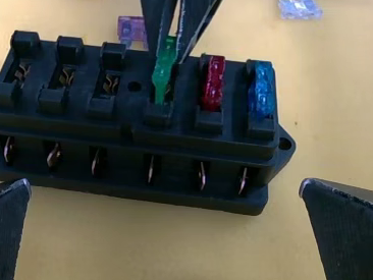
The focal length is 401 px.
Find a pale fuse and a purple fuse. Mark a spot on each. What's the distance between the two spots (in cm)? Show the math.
Pale fuse: at (299, 6), depth: about 20.9 cm
Purple fuse: at (132, 27), depth: about 19.4 cm
Offset across the image: about 9.0 cm
Depth offset = 20.9 - 19.4 = 1.5 cm
Straight-line distance = sqrt(offset across the image^2 + depth offset^2) = sqrt(9.0^2 + 1.5^2) = 9.1 cm
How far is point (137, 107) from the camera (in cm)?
13.1
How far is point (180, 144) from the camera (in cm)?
12.9
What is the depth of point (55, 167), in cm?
14.5
